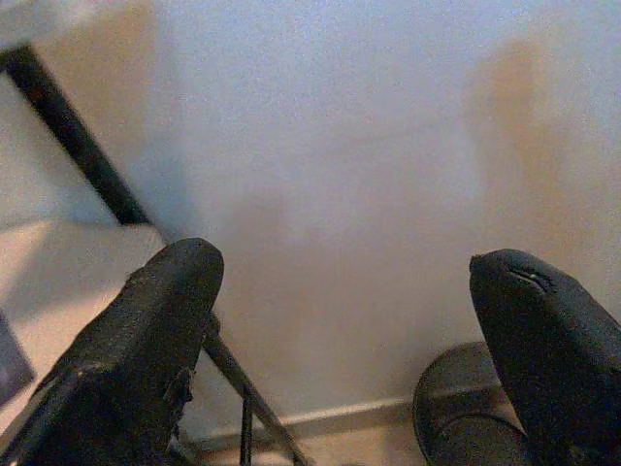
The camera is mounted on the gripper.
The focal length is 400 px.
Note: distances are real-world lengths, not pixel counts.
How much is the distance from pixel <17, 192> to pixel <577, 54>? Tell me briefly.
About 52.7 centimeters.

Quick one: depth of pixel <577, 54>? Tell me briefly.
Depth: 34.9 centimeters.

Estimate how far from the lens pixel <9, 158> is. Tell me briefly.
The camera is 35.2 centimeters from pixel <9, 158>.

